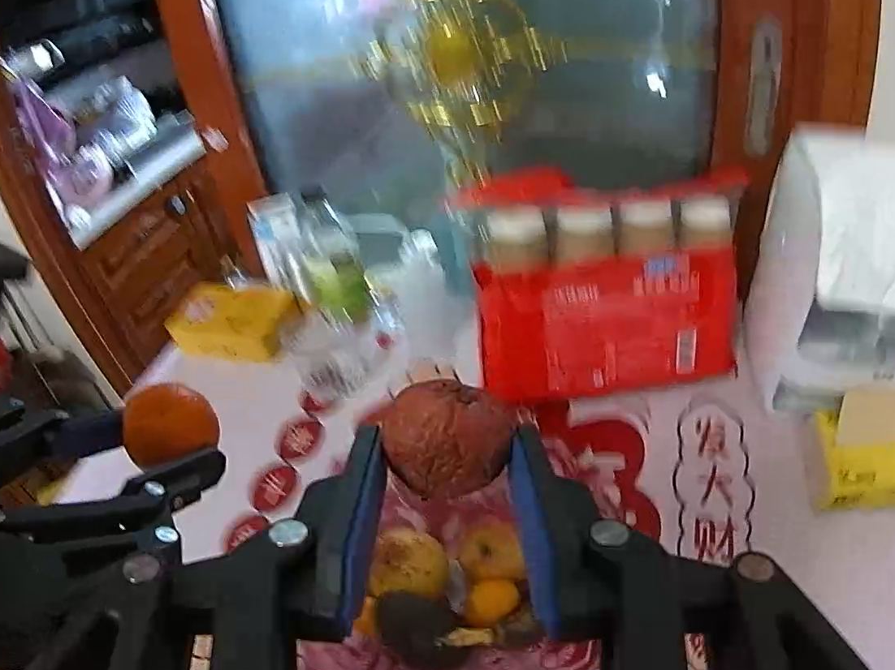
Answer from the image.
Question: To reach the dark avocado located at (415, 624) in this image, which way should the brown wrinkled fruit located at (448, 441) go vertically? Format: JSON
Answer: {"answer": "down"}

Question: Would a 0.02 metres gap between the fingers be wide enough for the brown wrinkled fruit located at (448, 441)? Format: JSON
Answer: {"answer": false}

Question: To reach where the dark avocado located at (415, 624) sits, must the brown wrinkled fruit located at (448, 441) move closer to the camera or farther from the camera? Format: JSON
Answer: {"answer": "farther"}

